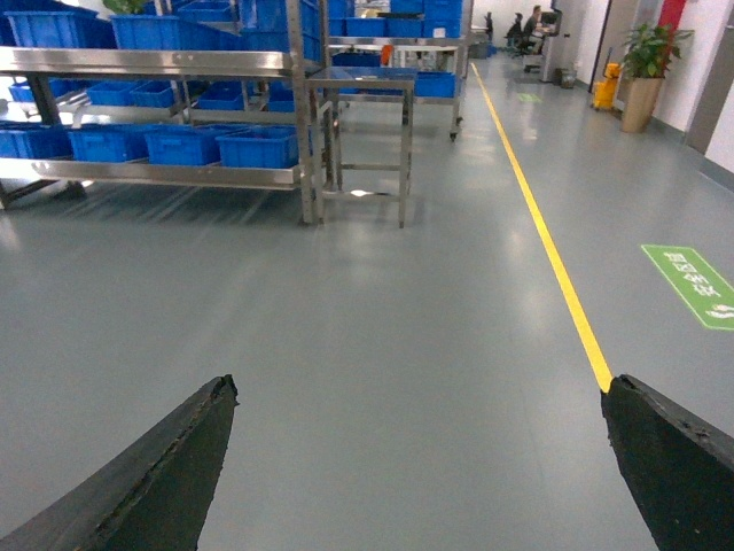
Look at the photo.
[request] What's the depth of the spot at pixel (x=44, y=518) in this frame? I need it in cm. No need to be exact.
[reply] 6 cm
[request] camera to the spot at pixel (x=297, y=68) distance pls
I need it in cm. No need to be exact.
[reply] 221 cm
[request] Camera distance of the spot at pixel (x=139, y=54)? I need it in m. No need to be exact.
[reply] 2.14 m
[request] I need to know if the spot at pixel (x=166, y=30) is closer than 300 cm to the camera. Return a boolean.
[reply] true
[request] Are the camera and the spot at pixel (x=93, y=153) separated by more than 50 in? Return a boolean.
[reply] true
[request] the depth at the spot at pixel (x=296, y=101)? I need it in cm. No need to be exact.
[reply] 228 cm
